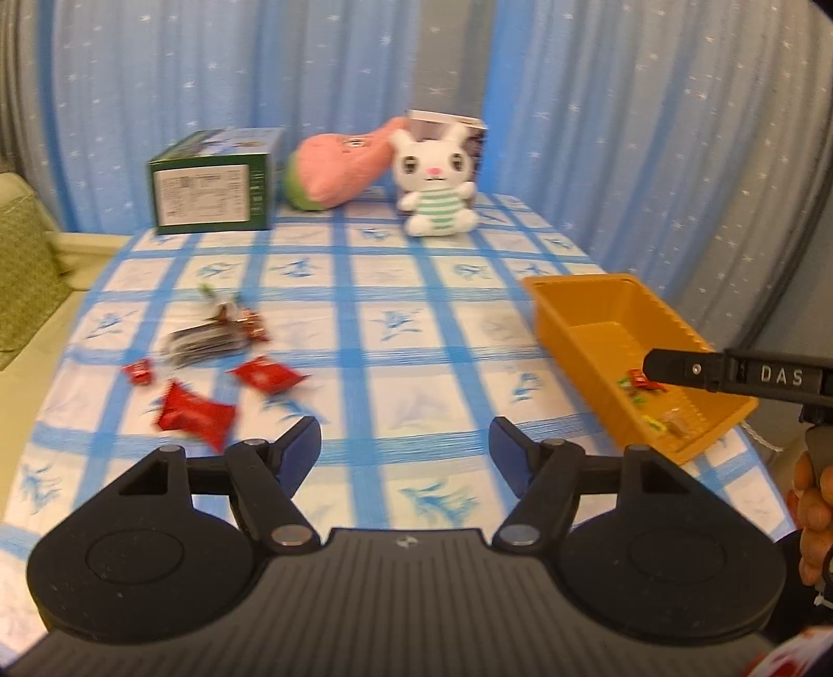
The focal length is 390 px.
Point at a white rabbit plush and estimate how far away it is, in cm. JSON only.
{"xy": [432, 172], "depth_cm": 56.1}
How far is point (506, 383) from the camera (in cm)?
38.9
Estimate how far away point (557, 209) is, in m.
0.886
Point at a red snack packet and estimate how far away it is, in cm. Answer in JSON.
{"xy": [189, 412], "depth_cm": 26.8}
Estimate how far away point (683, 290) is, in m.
1.043
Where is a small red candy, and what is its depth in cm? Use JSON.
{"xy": [140, 372], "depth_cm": 30.4}
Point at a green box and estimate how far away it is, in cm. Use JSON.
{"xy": [218, 179], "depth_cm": 50.7}
